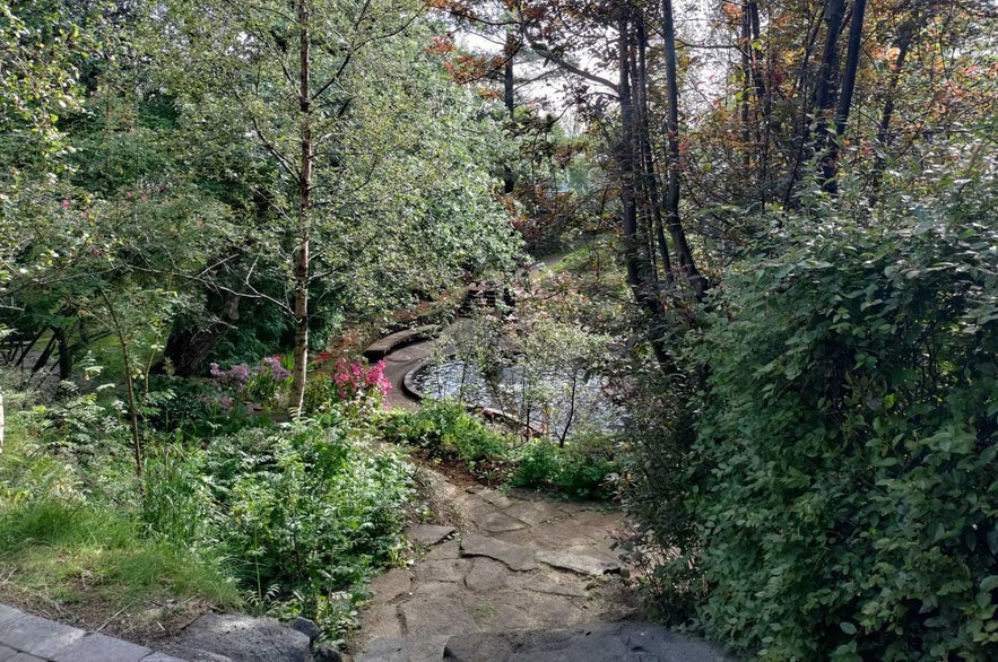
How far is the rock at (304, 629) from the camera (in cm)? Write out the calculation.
Opposite edges: (292, 619), (319, 640)
Real size ≈ 16.6 cm
Size in the image = √((319 − 292)² + (640 − 619)²) = 34 px
Focal length ≈ 720 px
Depth = focal length × real size ÷ size in the image = 720 × 16.6 ÷ 34 = 351.5 cm
